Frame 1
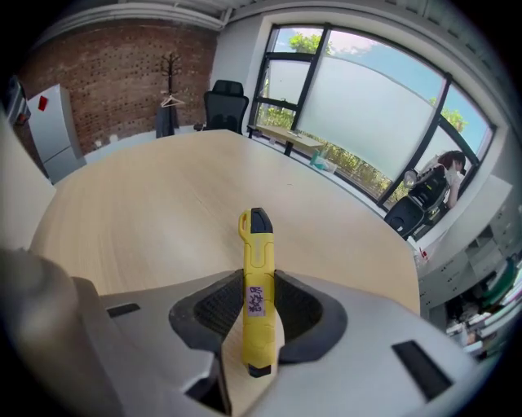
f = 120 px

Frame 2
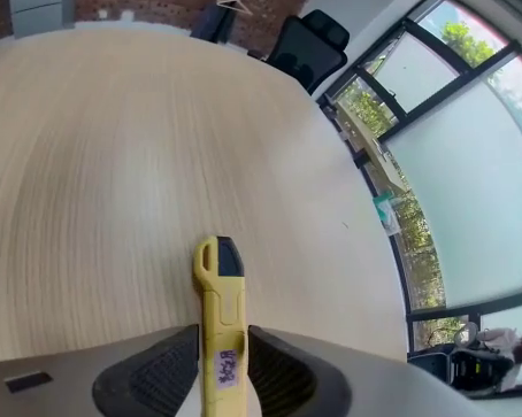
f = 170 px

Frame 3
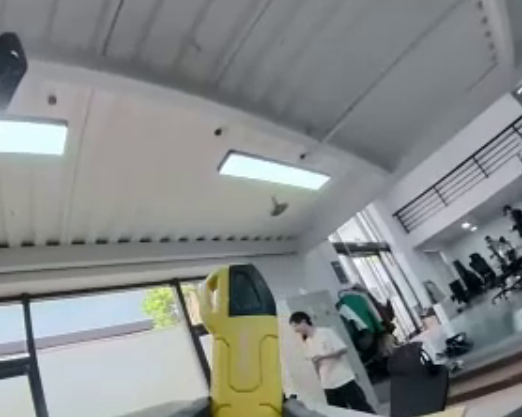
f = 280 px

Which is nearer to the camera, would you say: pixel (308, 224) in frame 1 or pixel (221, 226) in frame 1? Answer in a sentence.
Pretty sure it's pixel (221, 226) in frame 1.
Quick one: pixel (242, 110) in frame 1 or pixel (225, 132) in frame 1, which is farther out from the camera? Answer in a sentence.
It would be pixel (242, 110) in frame 1.
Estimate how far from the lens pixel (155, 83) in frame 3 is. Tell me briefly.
Around 150.1 centimeters.
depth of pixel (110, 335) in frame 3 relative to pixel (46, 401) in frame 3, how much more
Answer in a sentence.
Depth difference is 77.1 centimeters.
